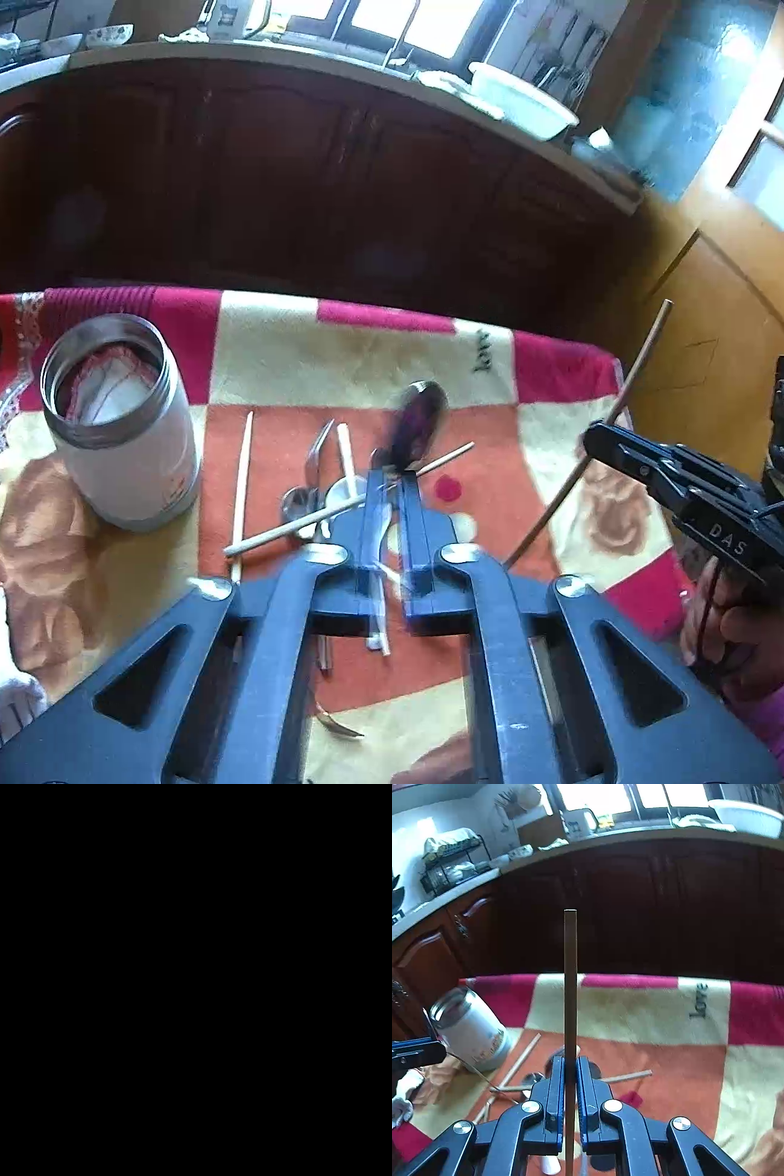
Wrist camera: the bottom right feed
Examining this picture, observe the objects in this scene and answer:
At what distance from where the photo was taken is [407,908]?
0.997m

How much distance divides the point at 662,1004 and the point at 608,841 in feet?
2.431

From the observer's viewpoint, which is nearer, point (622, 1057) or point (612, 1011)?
point (622, 1057)

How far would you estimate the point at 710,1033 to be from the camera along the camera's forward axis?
27.0 cm

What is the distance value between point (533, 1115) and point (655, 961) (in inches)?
41.86

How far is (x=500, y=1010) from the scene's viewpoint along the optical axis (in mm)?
432

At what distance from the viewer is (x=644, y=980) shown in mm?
341

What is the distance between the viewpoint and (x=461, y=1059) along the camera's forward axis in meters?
0.308

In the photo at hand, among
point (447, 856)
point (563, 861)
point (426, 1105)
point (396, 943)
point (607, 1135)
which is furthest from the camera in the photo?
point (447, 856)

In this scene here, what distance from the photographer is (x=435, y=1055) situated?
5.76 inches

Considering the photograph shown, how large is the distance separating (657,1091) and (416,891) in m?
1.598

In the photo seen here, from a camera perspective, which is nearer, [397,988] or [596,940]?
[397,988]

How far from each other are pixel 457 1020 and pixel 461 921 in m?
0.786

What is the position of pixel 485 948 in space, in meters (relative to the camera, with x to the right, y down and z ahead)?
(-0.510, -0.173, 1.017)

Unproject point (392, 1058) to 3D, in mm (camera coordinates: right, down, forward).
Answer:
(-145, 54, 109)

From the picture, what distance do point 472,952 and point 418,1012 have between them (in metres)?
0.391

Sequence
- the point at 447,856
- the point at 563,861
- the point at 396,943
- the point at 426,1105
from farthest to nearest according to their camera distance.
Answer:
the point at 447,856 → the point at 563,861 → the point at 396,943 → the point at 426,1105

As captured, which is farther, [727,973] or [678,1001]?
[727,973]

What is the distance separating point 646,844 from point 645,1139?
90.7cm

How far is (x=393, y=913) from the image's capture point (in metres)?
0.699

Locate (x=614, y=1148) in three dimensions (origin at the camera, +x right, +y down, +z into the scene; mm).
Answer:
(11, 60, 62)

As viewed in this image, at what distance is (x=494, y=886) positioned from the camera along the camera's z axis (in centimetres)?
103.3

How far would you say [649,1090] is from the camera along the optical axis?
0.820ft
